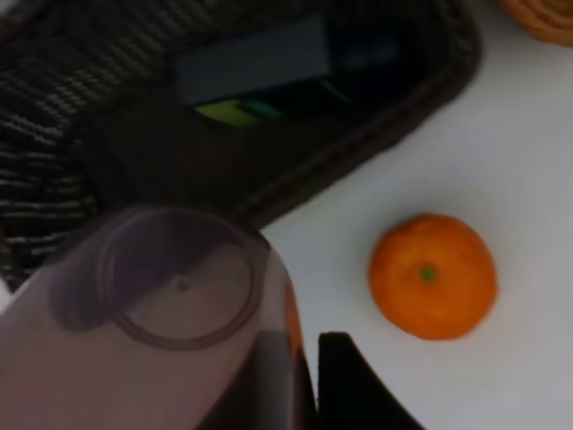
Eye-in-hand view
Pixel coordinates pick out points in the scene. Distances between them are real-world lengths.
The segment joining point 371,304 and point 253,216 has a length of 0.123 meters.
Looking through the camera, point 523,200 is about 0.351 meters away.
Point 337,244 lies at roughly 0.376 meters from the camera.
Comparing point 154,38 and point 269,31, the smaller distance from the camera belongs to point 269,31.
Judging by eye, point 226,178 is 0.380 meters from the camera.
The distance between the camera and point 371,304 comes out to 0.367 meters.
From where the picture was taken, point 253,216 is about 0.289 meters away.
Taking depth into account, point 523,200 and point 269,31 are 0.193 meters apart.
